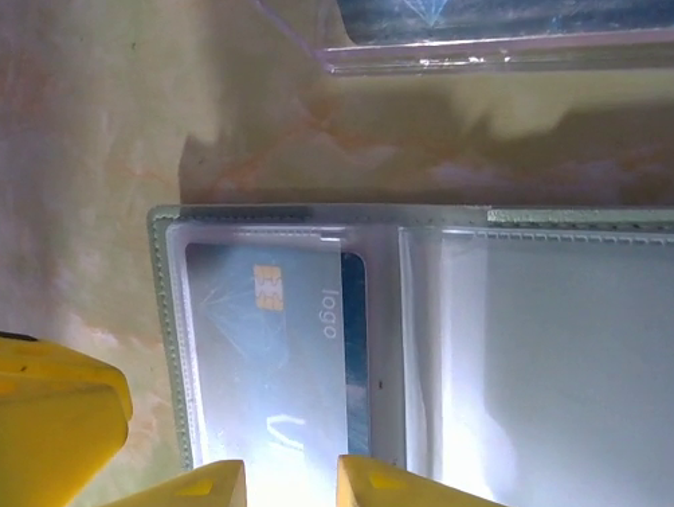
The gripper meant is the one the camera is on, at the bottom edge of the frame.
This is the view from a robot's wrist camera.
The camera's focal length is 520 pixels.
- fingertips → the grey-blue credit card at (271, 346): 4.4 centimeters
